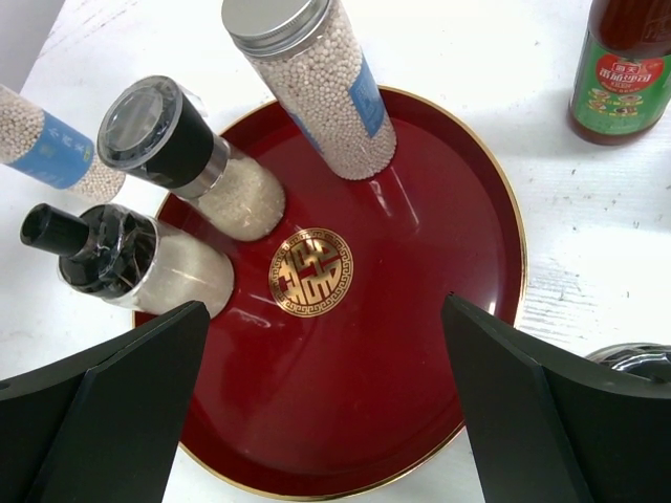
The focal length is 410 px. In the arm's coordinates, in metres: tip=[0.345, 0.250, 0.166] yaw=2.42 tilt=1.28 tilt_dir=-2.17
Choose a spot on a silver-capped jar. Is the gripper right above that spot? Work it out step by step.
Silver-capped jar: at (301, 46)
Where the gripper would land: (409, 358)
Offset right in the picture ≈ -0.011 m
Offset up in the picture ≈ 0.132 m
Picture right, in the arm's axes = (cos(yaw), sin(yaw)) = (cos(2.42), sin(2.42)) = (-0.751, 0.661)
Picture up, in the arm's axes = (-sin(yaw), cos(yaw)) = (-0.661, -0.751)
Move = offset right * picture right + offset up * picture up = -0.011 * (-0.751, 0.661) + 0.132 * (-0.661, -0.751) = (-0.079, -0.106) m
New position = tip + move = (0.345, 0.250) + (-0.079, -0.106) = (0.266, 0.144) m
Length of the move = sqrt((-0.079)^2 + (-0.106)^2) = 0.132 m
Lined up (within 0.02 m)? 0.132 >= 0.02, so no
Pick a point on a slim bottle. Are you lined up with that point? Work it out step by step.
Slim bottle: at (127, 259)
Where the gripper would land: (409, 358)
Offset right in the picture ≈ -0.142 m
Offset up in the picture ≈ 0.052 m
Picture right, in the arm's axes = (cos(yaw), sin(yaw)) = (cos(2.42), sin(2.42)) = (-0.751, 0.661)
Picture up, in the arm's axes = (-sin(yaw), cos(yaw)) = (-0.661, -0.751)
Move = offset right * picture right + offset up * picture up = -0.142 * (-0.751, 0.661) + 0.052 * (-0.661, -0.751) = (0.072, -0.133) m
New position = tip + move = (0.345, 0.250) + (0.072, -0.133) = (0.417, 0.117) m
Length of the move = sqrt(0.072^2 + (-0.133)^2) = 0.151 m
Lined up (within 0.02 m)? 0.151 >= 0.02, so no
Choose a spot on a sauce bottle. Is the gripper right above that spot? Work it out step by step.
Sauce bottle: at (623, 86)
Where the gripper would land: (409, 358)
Offset right in the picture ≈ 0.138 m
Offset up in the picture ≈ 0.124 m
Picture right, in the arm's axes = (cos(yaw), sin(yaw)) = (cos(2.42), sin(2.42)) = (-0.751, 0.661)
Picture up, in the arm's axes = (-sin(yaw), cos(yaw)) = (-0.661, -0.751)
Move = offset right * picture right + offset up * picture up = 0.138 * (-0.751, 0.661) + 0.124 * (-0.661, -0.751) = (-0.186, -0.002) m
New position = tip + move = (0.345, 0.250) + (-0.186, -0.002) = (0.159, 0.248) m
Length of the move = sqrt((-0.186)^2 + (-0.002)^2) = 0.186 m
Lined up (within 0.02 m)? 0.186 >= 0.02, so no
